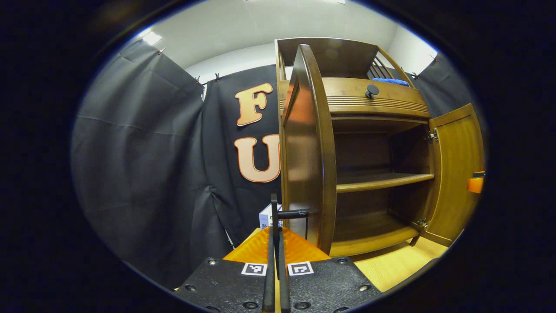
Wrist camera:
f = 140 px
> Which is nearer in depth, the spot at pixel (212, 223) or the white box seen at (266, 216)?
white box seen at (266, 216)
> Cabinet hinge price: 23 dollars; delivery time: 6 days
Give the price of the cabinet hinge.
23 dollars
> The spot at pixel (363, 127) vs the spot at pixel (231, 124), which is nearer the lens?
spot at pixel (363, 127)
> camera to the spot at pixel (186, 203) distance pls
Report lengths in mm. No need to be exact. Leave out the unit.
624
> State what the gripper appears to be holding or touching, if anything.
The gripper seems to be at the handle of the open left cabinet door.
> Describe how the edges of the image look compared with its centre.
The scene is brightly lit inside a round fisheye view, while the edges and corners are black.
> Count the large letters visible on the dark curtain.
Two letters
